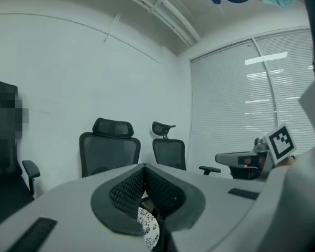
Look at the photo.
- Checking: how far is the point at (199, 158) from the point at (213, 45)? Answer in meters.
- The estimated distance from the point at (213, 45) to the point at (199, 158) is 1.73 m.
- What's the distance from my viewpoint to the point at (200, 114)? Answer in meters.
- In this image, the depth of the point at (200, 114) is roughly 1.28 m.
- Using depth, how far is the point at (171, 43) from the point at (117, 78)? Answer in meters.
- The actual distance between the point at (171, 43) and the point at (117, 78) is close to 1.53 m.
- Distance of the point at (213, 45) from the lens? Answer in meters.
- Looking through the camera, the point at (213, 45) is about 1.11 m away.
- how far away is the point at (185, 63) from the point at (200, 114)
Answer in meters.
- The straight-line distance between the point at (200, 114) and the point at (185, 63) is 0.99 m.
- How far does the camera sit from the point at (185, 63)? Answer in meters.
- The point at (185, 63) sits 1.49 m from the camera.
